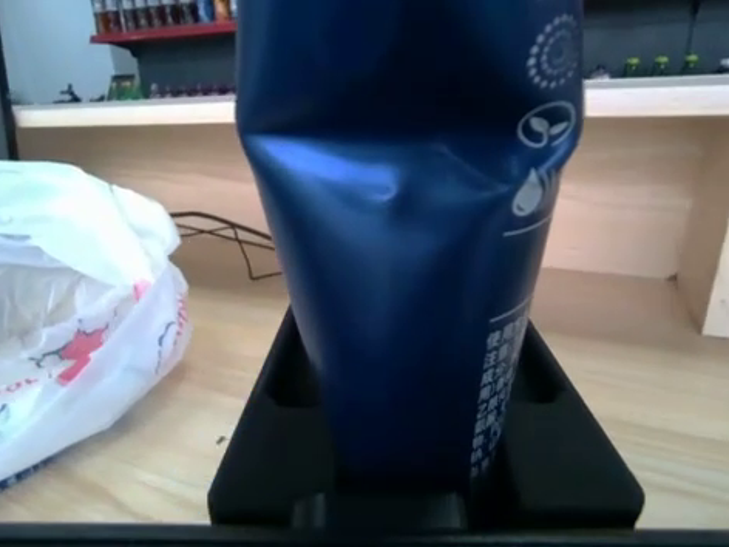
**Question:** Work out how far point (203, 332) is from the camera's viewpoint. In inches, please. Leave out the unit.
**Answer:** 16.5

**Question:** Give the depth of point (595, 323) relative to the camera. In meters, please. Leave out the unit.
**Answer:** 0.385

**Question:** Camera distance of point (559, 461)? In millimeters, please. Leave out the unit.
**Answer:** 70

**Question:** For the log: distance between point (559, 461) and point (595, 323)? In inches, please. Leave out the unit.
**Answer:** 13.7

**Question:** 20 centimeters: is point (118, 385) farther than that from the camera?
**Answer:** Yes

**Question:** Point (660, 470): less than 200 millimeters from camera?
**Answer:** No

